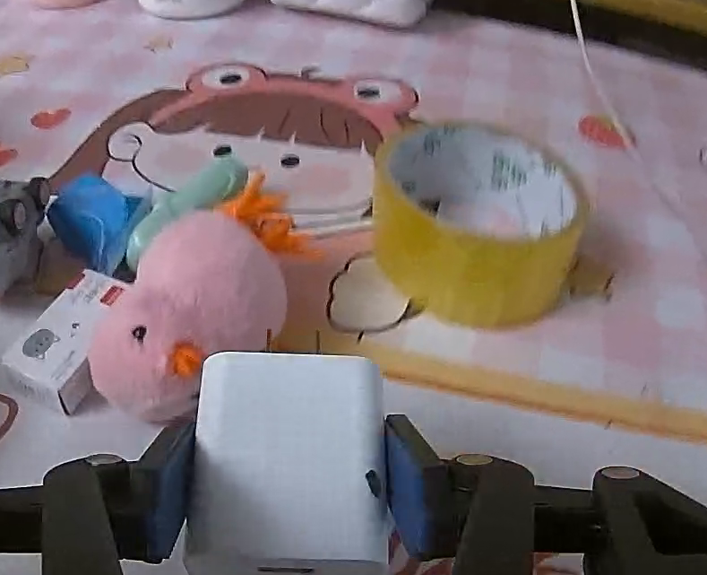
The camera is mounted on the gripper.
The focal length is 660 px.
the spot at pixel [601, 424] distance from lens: 23.2cm
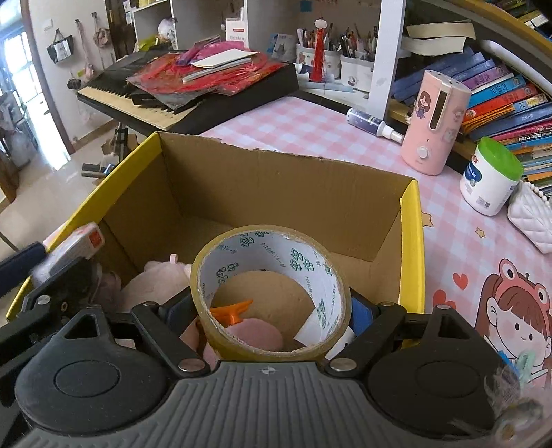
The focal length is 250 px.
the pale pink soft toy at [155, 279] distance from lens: 18.1cm
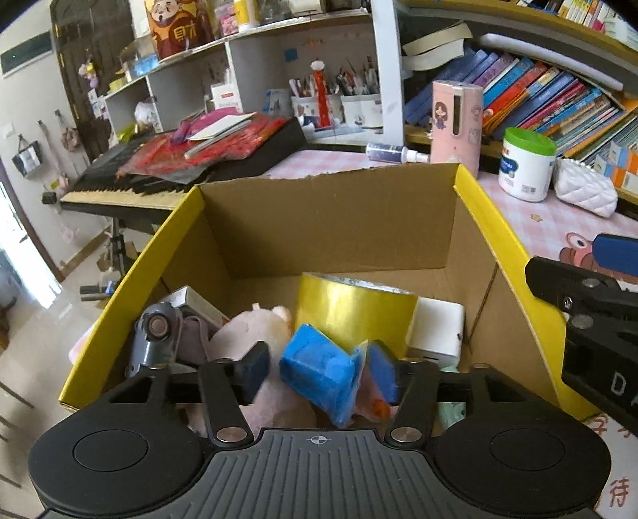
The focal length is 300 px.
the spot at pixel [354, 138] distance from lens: 64.8cm
